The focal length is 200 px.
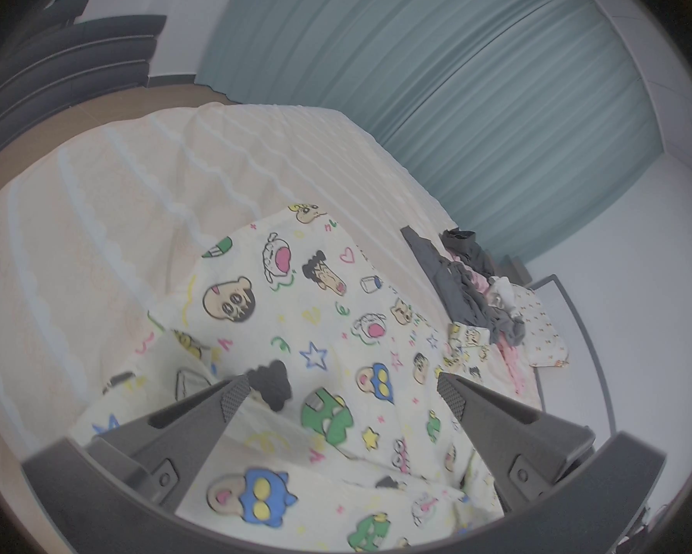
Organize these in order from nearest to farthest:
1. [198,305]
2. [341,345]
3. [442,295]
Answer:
[198,305]
[341,345]
[442,295]

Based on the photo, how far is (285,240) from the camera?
0.717 ft

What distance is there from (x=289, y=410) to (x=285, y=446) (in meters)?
0.028

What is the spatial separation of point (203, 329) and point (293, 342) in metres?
0.075

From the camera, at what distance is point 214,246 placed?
0.529ft

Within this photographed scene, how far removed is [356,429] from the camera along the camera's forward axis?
151 millimetres

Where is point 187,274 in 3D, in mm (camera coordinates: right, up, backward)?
(-132, 3, -140)

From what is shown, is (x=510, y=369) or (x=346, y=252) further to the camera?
(x=510, y=369)

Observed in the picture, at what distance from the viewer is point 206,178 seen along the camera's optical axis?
19.6 centimetres

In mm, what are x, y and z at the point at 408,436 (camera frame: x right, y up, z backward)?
(72, -180, -184)

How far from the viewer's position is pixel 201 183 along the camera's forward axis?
187 millimetres

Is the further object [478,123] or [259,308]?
[478,123]

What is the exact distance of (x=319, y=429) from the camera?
0.134 meters

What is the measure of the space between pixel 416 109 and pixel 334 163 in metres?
1.086

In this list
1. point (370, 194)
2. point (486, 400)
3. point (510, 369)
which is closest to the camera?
point (486, 400)

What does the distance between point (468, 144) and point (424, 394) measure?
1529 millimetres

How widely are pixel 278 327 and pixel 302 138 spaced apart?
0.467m

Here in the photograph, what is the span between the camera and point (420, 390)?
236mm

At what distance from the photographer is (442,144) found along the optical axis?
112.7cm

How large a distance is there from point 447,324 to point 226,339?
15.95 inches

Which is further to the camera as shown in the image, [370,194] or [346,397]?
[370,194]

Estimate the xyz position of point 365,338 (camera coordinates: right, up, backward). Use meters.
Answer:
(0.023, -0.071, -0.227)

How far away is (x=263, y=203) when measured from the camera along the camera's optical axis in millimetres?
236
